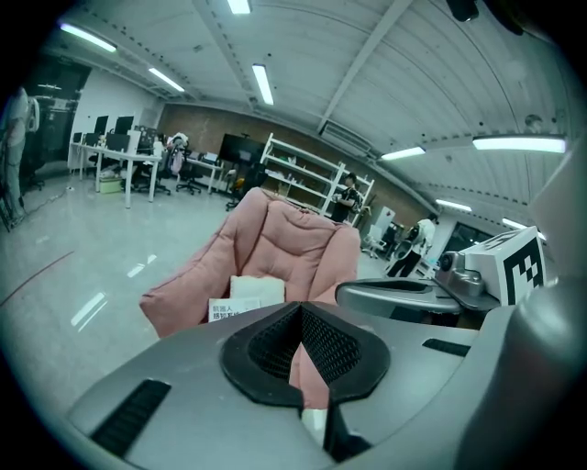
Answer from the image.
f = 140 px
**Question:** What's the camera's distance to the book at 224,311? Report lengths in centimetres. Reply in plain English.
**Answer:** The range from the camera to the book at 224,311 is 40.6 cm.

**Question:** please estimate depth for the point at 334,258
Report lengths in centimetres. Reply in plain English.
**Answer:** In camera coordinates, the point at 334,258 has a depth of 61.8 cm.

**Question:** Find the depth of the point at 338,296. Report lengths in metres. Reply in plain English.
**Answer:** From where the picture was taken, the point at 338,296 is about 0.120 m away.

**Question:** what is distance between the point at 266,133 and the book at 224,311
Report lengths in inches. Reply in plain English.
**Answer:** The distance separating the point at 266,133 and the book at 224,311 is roughly 165.2 in.

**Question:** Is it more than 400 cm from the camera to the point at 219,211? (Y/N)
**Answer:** N

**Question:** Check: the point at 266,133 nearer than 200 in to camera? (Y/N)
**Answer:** Y

